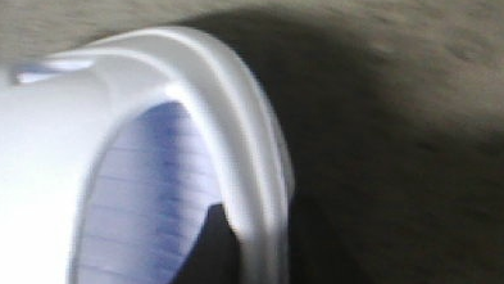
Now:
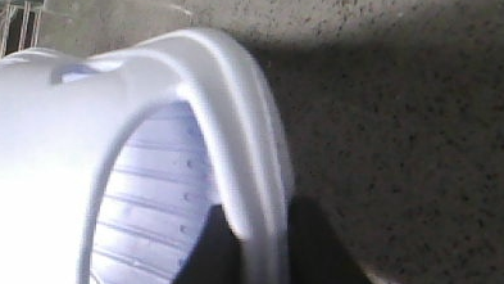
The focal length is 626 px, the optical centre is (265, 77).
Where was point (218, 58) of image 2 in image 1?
moved
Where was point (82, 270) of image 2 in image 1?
moved
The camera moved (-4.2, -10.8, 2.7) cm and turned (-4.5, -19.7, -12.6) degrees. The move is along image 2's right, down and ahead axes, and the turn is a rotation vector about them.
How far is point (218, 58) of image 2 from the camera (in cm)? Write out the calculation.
Same point in image 1: it moved, so can't triangulate
Depth by eye ~ 12.7 cm
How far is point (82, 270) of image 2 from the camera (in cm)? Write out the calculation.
Same point in image 1: it moved, so can't triangulate
Depth by eye ~ 12.5 cm
